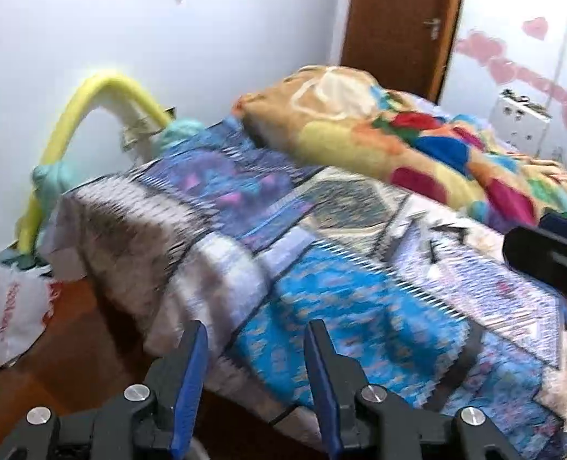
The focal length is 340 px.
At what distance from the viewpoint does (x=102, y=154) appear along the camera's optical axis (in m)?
1.135

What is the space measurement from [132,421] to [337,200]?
554 millimetres

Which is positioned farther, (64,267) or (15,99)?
(15,99)

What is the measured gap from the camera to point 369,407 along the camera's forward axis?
72 mm

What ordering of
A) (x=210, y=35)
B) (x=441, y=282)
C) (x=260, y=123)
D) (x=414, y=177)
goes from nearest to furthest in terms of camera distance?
(x=441, y=282), (x=414, y=177), (x=260, y=123), (x=210, y=35)

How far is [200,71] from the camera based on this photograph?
1.461 m

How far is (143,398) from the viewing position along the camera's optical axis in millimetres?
71

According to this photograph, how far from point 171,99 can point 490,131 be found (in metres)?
1.384

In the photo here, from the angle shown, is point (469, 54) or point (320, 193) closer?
point (320, 193)

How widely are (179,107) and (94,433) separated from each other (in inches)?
62.55

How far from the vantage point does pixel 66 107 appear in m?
0.899

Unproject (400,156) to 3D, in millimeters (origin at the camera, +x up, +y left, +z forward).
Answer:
(163, -259, 698)

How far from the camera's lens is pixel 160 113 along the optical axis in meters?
1.226

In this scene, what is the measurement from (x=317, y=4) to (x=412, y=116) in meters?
1.963

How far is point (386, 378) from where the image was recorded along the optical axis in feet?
1.246

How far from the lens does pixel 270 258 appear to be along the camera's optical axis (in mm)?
443

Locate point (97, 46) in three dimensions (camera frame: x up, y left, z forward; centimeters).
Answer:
(65.3, 62.6, 90.5)
